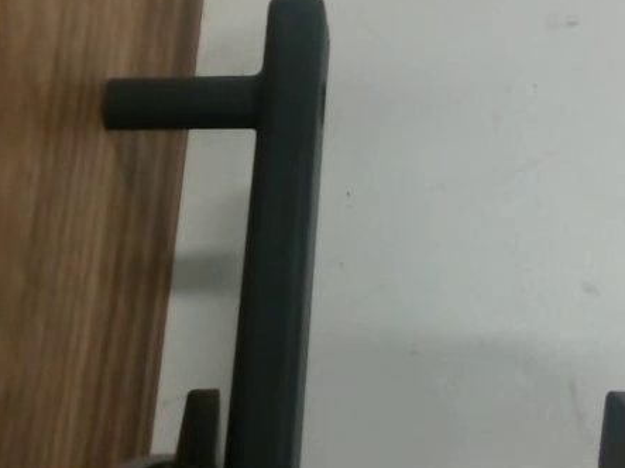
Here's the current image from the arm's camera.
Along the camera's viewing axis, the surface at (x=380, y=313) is 262 millimetres out.
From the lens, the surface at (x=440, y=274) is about 262 millimetres away.
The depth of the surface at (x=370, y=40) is 295 millimetres.
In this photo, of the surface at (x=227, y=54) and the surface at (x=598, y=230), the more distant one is the surface at (x=227, y=54).
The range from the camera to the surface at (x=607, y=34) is 278 millimetres.
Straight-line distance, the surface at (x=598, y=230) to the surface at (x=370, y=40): 99 millimetres.
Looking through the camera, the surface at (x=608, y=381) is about 243 millimetres away.
